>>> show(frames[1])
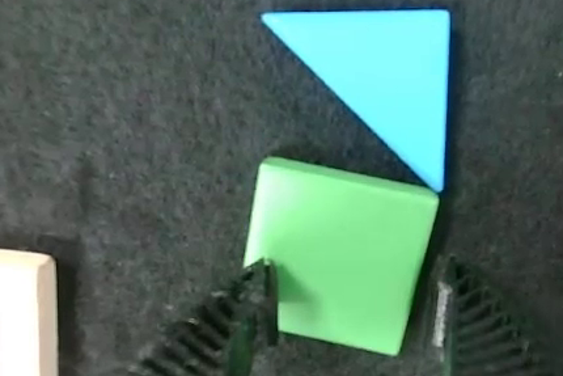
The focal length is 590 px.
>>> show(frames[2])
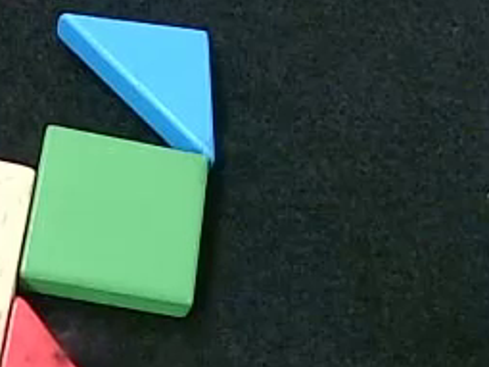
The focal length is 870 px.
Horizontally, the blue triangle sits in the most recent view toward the left.
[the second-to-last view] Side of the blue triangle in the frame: right.
